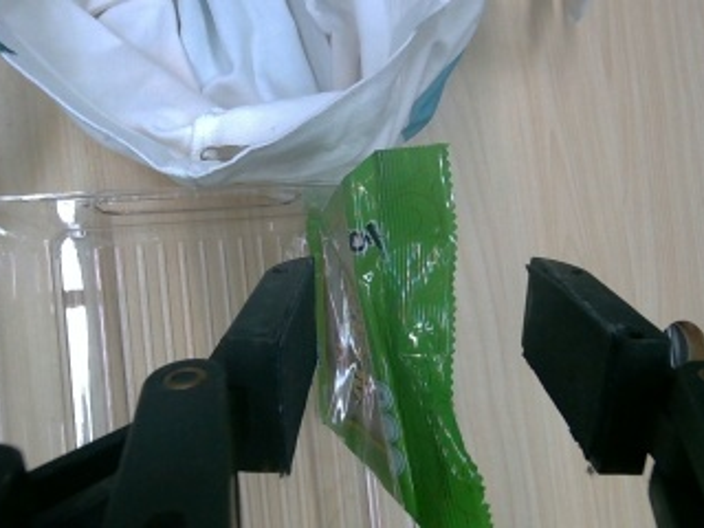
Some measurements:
Q1. Looking at this photo, is the spot at pixel (388,40) or the green snack packet near (392,331) farther from where the picture was taken? Use a full sentence.
A1. Of the pair the spot at pixel (388,40) and the green snack packet near (392,331), the one farther out is the spot at pixel (388,40).

Q2. Check if the spot at pixel (225,177) is closer to camera than the spot at pixel (419,339). True or false?
A2. False.

Q3. How far does the spot at pixel (113,25) lie from the point of view of this shot? Roughly is fine. Use a full sentence.
A3. The spot at pixel (113,25) lies at roughly 246 mm from the camera.

Q4. Distance of the spot at pixel (669,126) from the lens? Roughly is fine. Use a full sentence.
A4. Along the camera's viewing axis, the spot at pixel (669,126) is 342 mm out.

Q5. Based on this photo, what's the distance between the green snack packet near (392,331) and the spot at pixel (113,25)? Roughly is fine. Use a full sentence.
A5. The real-world distance between the green snack packet near (392,331) and the spot at pixel (113,25) is approximately 220 mm.

Q6. i need the depth for the spot at pixel (476,174)
Roughly is fine. Use a full sentence.
A6. Along the camera's viewing axis, the spot at pixel (476,174) is 303 mm out.

